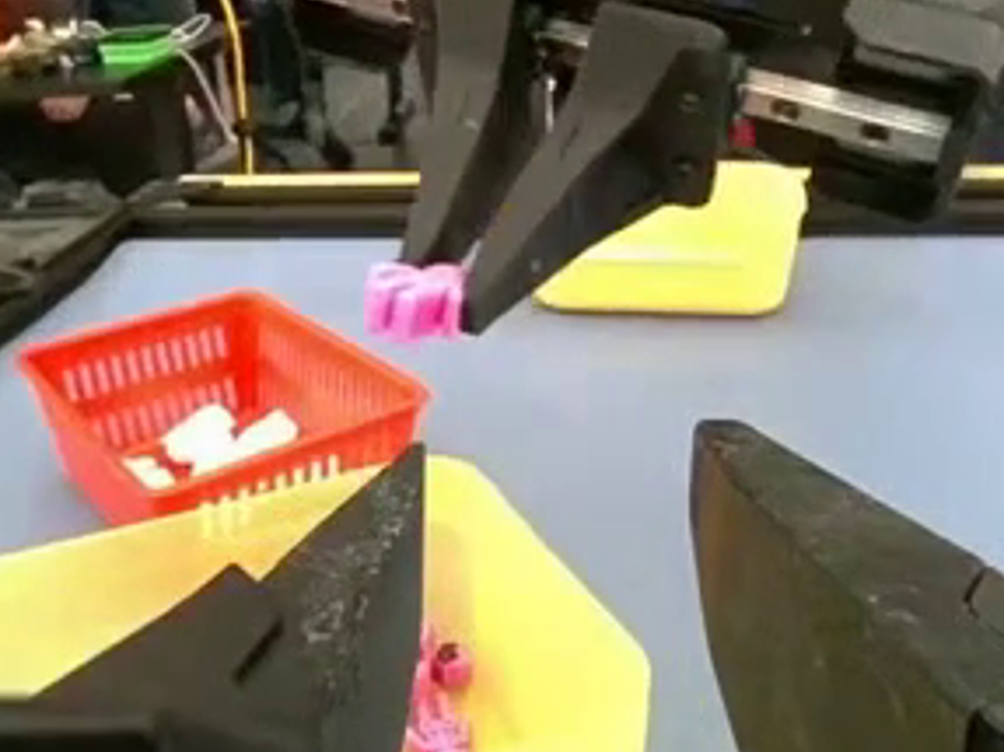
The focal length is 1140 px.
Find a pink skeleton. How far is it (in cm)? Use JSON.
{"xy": [418, 299], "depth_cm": 23.6}
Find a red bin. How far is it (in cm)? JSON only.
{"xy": [218, 358], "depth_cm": 52.4}
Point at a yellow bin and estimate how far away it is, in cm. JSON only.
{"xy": [57, 634], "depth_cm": 32.1}
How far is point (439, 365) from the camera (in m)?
0.57
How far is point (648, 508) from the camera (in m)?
0.44
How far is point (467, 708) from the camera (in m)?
0.33
